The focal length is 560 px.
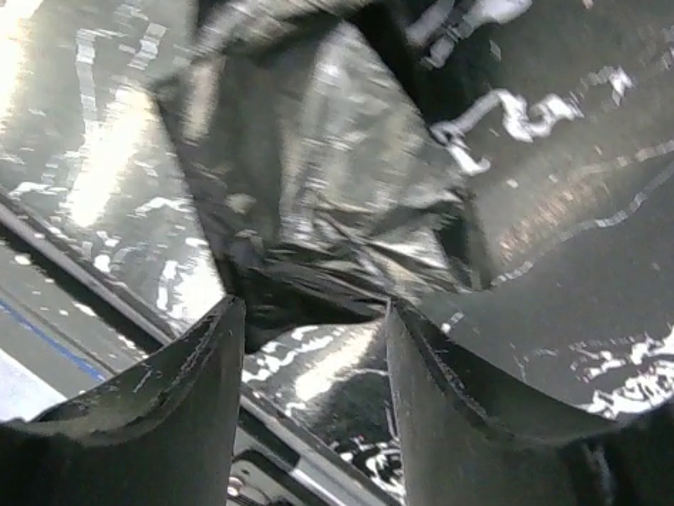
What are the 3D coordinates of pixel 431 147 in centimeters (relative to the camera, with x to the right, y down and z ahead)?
(2.7, -3.1, 16.1)

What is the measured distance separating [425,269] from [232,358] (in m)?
0.076

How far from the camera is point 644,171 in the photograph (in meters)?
0.189

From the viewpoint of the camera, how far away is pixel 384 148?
0.167m

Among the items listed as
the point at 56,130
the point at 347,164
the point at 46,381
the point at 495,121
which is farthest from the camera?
the point at 46,381

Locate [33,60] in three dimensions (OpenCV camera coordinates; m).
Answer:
(-0.139, -0.088, 0.247)

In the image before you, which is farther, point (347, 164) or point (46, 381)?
point (46, 381)

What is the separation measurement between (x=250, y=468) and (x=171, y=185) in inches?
8.52

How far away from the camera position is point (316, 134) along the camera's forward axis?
6.82 inches

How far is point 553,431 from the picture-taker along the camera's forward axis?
63 mm

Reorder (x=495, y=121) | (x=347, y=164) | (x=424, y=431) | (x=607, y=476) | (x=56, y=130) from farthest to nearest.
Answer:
1. (x=56, y=130)
2. (x=495, y=121)
3. (x=347, y=164)
4. (x=424, y=431)
5. (x=607, y=476)

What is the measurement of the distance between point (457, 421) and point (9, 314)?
39.2 centimetres

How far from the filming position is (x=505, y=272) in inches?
9.11

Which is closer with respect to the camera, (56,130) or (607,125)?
(607,125)

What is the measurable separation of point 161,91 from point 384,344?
0.521 feet

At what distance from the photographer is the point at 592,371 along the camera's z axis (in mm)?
248

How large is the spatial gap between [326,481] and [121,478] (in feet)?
1.181

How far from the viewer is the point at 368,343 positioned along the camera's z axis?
11.21 inches

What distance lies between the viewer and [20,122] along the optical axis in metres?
0.274

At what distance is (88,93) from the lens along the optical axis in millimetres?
248

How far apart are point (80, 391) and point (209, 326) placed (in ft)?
1.147

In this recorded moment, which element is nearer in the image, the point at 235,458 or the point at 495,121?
the point at 495,121

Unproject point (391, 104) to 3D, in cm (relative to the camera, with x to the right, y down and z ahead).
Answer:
(1.6, -4.2, 15.8)
